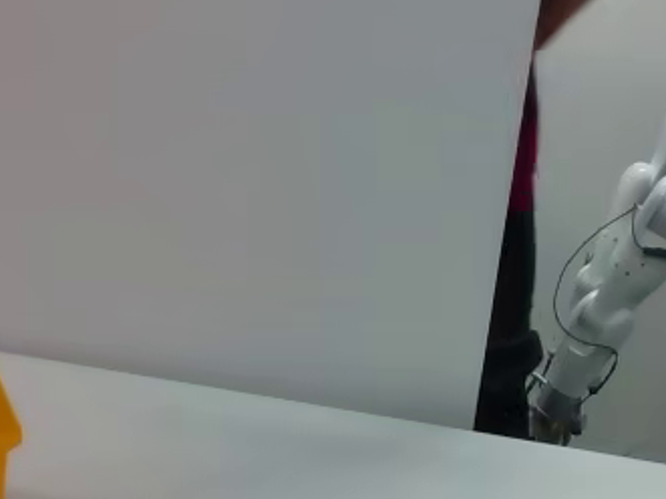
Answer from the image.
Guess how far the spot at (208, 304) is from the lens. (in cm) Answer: Around 80.3cm.
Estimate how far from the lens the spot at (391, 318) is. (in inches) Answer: Around 31.0in.
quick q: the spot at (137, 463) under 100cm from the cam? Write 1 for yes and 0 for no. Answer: 1
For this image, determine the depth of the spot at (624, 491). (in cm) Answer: Around 67.5cm.
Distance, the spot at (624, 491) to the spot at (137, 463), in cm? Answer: Around 26.9cm.
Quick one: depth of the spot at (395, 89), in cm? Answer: Around 76.6cm.
